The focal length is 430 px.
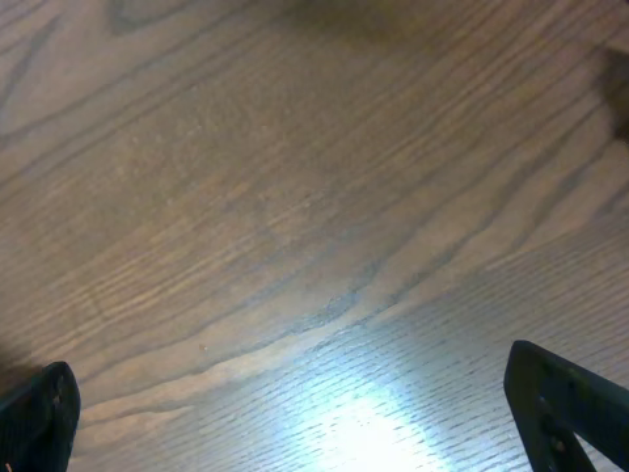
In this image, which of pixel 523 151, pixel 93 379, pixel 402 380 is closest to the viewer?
pixel 523 151

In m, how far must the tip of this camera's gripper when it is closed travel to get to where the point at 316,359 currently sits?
0.191

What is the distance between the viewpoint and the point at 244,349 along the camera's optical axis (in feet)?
0.935

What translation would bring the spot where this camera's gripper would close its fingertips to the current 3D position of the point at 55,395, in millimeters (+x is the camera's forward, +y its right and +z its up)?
(-12, -45, 2)

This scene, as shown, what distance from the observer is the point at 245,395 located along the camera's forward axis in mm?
288

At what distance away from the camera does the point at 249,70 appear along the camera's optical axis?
0.267 metres

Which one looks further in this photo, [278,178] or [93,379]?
[93,379]

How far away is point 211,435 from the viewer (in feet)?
0.965

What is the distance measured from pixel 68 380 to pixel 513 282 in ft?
0.795

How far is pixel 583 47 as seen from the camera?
0.245 meters

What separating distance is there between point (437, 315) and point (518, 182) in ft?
0.299

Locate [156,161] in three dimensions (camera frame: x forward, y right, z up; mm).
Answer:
(280, -107, 50)

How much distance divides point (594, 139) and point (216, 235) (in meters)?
0.229

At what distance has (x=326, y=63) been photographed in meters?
0.261

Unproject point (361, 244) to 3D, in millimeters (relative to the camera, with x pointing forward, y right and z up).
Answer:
(269, 28, -5)

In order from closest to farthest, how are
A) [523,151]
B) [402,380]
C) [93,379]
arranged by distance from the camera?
[523,151] < [402,380] < [93,379]

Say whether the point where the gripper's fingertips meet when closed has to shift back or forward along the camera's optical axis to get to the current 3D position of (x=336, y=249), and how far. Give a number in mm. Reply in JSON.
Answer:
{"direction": "forward", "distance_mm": 177}

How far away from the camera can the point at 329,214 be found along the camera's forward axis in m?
0.270

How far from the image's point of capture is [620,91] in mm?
245

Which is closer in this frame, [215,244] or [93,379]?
[215,244]

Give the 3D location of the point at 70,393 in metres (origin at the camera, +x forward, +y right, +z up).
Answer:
(0.089, -0.054, -0.035)

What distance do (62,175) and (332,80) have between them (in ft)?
0.655

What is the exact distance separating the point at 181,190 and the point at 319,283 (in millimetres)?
111

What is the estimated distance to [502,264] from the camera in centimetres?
26.0

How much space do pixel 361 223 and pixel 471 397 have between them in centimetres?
12.7

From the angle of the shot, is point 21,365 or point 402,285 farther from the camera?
point 21,365

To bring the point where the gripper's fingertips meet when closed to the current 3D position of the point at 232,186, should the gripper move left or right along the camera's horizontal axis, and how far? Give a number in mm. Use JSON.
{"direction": "left", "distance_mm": 46}
